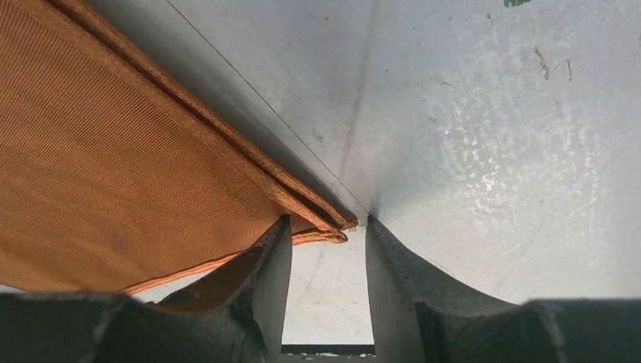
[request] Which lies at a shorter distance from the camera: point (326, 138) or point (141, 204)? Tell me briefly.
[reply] Going with point (326, 138).
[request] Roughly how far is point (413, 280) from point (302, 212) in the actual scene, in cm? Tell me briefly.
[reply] approx 6.3 centimeters
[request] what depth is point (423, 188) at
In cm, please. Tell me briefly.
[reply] Close to 12.5 centimeters.
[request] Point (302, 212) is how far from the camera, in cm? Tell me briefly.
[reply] 14.0 centimeters from the camera.
